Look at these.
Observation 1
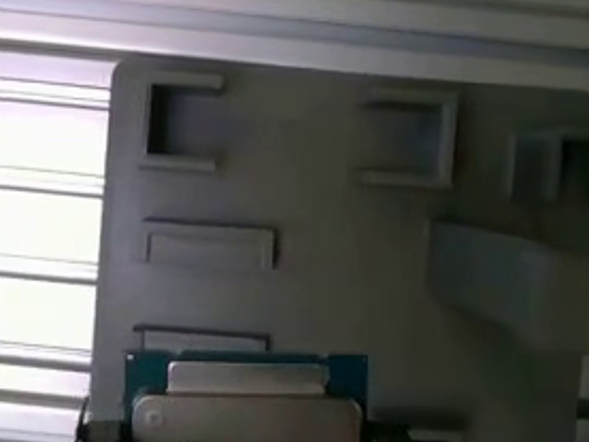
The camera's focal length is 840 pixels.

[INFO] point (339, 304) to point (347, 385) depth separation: 21.4 centimeters
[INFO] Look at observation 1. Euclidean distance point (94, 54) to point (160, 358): 23.8 centimeters
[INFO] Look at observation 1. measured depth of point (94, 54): 36.5 centimeters
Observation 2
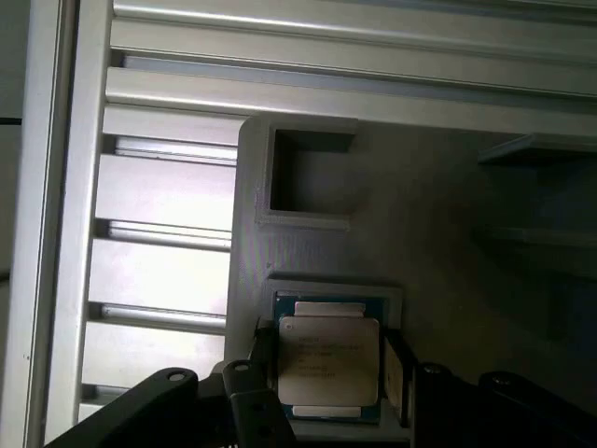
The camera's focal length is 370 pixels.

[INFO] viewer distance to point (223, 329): 17.5 centimeters
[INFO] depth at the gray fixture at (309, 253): 16.4 centimeters
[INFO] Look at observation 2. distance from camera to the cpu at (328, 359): 15.5 centimeters
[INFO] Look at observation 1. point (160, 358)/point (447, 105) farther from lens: point (447, 105)
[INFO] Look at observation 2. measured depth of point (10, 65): 17.4 centimeters
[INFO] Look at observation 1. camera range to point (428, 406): 38.8 centimeters
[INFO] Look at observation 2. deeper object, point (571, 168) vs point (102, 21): point (102, 21)
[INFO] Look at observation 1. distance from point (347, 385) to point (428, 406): 23.3 centimeters
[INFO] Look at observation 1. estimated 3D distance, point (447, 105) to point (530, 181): 5.5 centimeters
